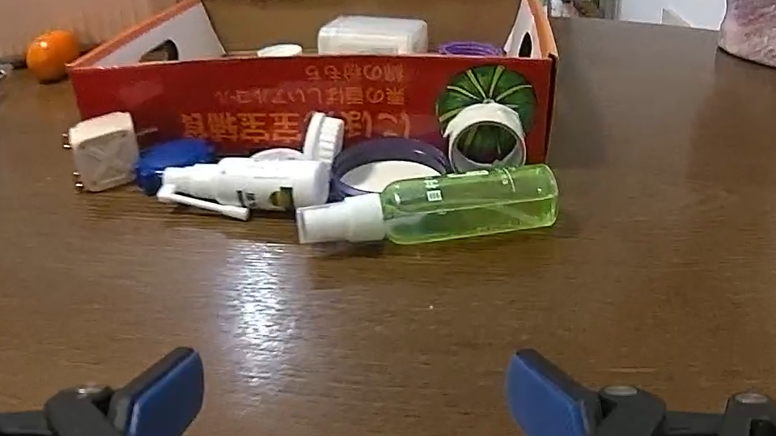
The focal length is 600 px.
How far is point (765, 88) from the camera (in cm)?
45.5
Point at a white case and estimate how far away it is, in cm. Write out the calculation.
Location: (373, 35)
Opposite edges: (317, 35), (427, 35)
Size in the image = 427 − 317 = 110 px
Actual size ≈ 9.2 cm
Distance from the camera = focal length × actual size / size in the image = 600 × 9.2 / 110 = 50.2 cm
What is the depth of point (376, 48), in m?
0.483
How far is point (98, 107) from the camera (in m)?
0.386
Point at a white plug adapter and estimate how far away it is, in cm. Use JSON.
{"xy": [103, 151], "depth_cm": 35.3}
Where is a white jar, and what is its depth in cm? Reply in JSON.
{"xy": [484, 135], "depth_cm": 32.7}
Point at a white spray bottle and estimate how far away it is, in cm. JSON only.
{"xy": [243, 188], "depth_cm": 31.4}
